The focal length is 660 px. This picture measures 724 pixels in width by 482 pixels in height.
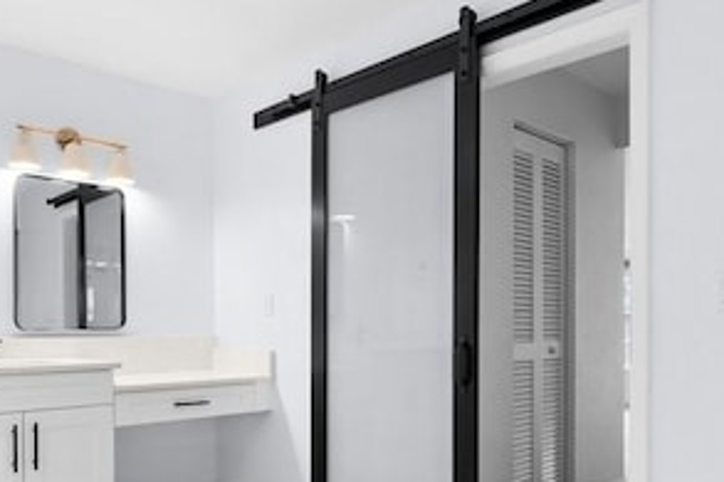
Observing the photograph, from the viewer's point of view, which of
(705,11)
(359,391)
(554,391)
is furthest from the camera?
(554,391)

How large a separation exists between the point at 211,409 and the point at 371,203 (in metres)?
1.27

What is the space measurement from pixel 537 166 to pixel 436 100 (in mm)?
999

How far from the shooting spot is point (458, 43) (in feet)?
8.78

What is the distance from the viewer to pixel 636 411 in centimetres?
206

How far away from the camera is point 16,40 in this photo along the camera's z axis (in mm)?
3115

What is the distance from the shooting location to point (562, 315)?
3.59 m

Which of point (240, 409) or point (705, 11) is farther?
point (240, 409)

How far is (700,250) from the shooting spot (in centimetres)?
202

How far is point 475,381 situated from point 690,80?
1.20 m

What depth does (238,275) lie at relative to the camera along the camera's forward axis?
3.66 m

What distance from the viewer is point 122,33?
10.1 feet

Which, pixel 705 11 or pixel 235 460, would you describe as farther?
pixel 235 460

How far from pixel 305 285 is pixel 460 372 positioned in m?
1.04

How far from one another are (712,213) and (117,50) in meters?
2.66

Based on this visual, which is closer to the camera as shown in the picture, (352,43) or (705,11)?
(705,11)

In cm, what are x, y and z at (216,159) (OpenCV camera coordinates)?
(-86, -45, 390)

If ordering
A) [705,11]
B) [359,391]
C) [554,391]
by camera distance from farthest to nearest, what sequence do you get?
[554,391] → [359,391] → [705,11]

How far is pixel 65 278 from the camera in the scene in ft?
10.5

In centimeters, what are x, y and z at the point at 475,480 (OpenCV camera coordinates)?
(43, 91, 242)

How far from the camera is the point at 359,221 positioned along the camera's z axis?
300cm

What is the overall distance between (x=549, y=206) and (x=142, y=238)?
2186 millimetres

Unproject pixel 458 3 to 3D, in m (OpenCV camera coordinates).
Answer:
(0.37, -0.91, 2.77)
